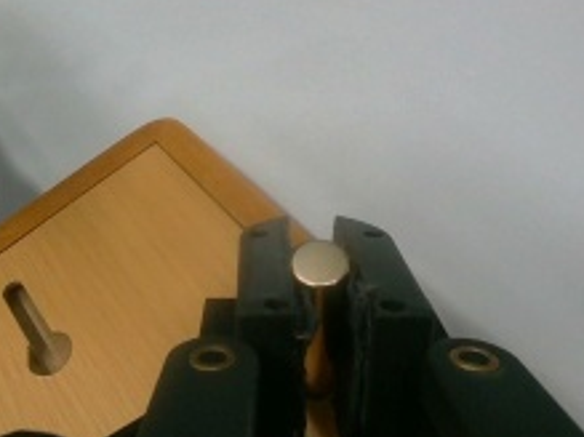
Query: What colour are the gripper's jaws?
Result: Black
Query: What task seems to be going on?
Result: Possibly a peg insertion task
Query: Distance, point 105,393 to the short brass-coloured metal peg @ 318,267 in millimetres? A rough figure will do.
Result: 56 millimeters
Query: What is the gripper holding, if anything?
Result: It is holding a small, round metal peg between its jaws.
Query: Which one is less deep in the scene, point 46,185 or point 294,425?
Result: point 294,425
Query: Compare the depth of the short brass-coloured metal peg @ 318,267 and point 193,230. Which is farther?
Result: point 193,230
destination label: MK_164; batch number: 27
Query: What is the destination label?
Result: MK_164
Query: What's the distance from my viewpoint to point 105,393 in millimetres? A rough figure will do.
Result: 114 millimeters
